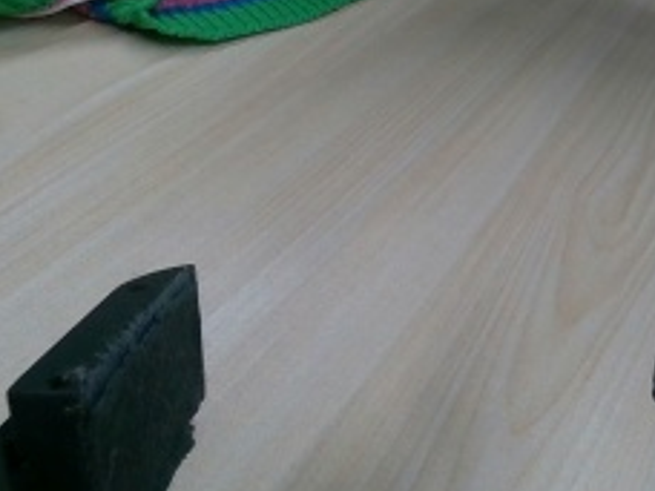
Comparing pixel (10, 81) and pixel (173, 248), the smaller distance from the camera belongs to pixel (173, 248).
A string stretched from pixel (173, 248) to pixel (644, 351) would measure 140 millimeters.
Comparing pixel (644, 351) with pixel (550, 53), the nearer to the camera is pixel (644, 351).
Measured in 3D, the distance from pixel (366, 219) to pixel (550, 53) is 149 millimeters.
